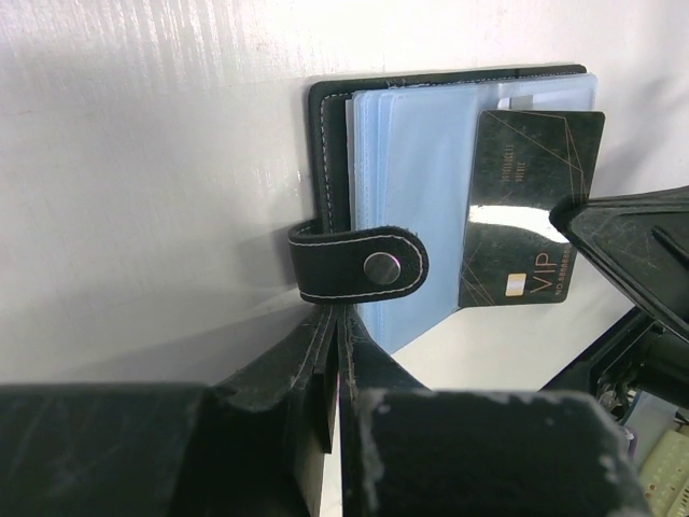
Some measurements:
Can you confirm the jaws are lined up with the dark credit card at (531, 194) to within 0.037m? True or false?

false

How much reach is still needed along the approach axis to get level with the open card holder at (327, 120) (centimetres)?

2.3cm

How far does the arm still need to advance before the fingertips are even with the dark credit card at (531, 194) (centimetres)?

4.3cm

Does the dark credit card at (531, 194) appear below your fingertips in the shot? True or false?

false

